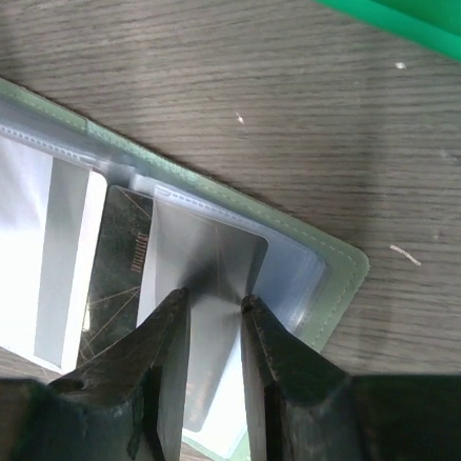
Compared to the silvery card near (208,244), is the dark card near (121,255) more to the left or to the right in this photo?
=> left
With the gripper not moving, is it right or left that the card holder near (329,276) must go in the image to align with it?
=> left
